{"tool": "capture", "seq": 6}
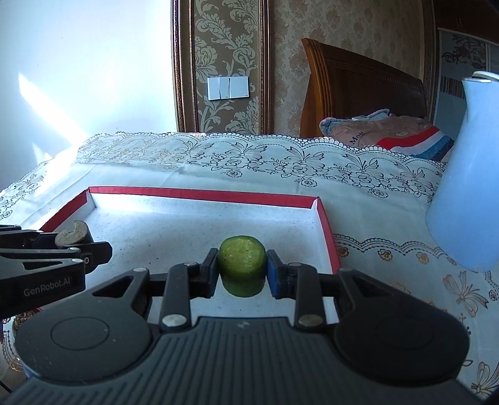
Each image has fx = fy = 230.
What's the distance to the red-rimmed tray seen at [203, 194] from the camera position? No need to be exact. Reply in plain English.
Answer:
The depth at the red-rimmed tray seen at [203, 194] is 27 cm.
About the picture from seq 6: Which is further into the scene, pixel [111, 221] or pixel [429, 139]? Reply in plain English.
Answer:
Measured from the camera, the farther of pixel [111, 221] and pixel [429, 139] is pixel [429, 139].
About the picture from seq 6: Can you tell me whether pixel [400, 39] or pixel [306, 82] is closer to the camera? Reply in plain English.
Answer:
When pixel [400, 39] and pixel [306, 82] are compared by distance to the camera, the closer is pixel [306, 82].
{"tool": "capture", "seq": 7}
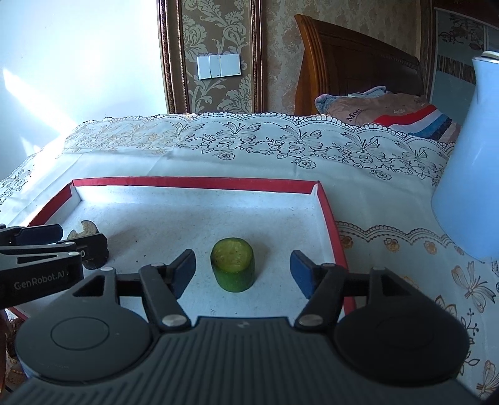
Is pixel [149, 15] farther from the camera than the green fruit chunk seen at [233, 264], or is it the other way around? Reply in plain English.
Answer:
In this photo, of pixel [149, 15] and the green fruit chunk seen at [233, 264], the more distant one is pixel [149, 15].
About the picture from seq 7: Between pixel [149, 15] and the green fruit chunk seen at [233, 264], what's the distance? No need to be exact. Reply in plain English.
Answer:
The estimated distance from the green fruit chunk seen at [233, 264] to pixel [149, 15] is 82 cm.
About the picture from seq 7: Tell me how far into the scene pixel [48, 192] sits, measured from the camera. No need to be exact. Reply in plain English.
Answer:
From the lens, pixel [48, 192] is about 29 cm away.
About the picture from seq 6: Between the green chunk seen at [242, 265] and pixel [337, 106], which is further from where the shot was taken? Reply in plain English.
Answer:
When pixel [337, 106] and the green chunk seen at [242, 265] are compared by camera distance, the farther is pixel [337, 106].
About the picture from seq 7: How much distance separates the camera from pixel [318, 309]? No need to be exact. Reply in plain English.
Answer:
As far as I can tell, pixel [318, 309] is 6 cm from the camera.
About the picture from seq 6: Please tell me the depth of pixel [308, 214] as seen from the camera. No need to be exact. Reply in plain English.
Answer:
Seen from the camera, pixel [308, 214] lies at a depth of 26 cm.
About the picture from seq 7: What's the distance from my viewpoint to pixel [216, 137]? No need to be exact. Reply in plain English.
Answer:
The camera is separated from pixel [216, 137] by 41 cm.
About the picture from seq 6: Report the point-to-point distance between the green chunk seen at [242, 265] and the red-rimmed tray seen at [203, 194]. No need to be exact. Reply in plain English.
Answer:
The Euclidean distance from the green chunk seen at [242, 265] to the red-rimmed tray seen at [203, 194] measures 16 cm.
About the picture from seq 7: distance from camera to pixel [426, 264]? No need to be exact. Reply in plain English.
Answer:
Relative to the camera, pixel [426, 264] sits at a depth of 17 cm.
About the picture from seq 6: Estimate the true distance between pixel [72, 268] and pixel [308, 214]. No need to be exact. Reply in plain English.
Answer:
The real-world distance between pixel [72, 268] and pixel [308, 214] is approximately 23 cm.
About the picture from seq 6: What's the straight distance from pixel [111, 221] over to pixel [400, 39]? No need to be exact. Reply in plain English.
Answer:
distance from pixel [111, 221] to pixel [400, 39] is roughly 230 cm
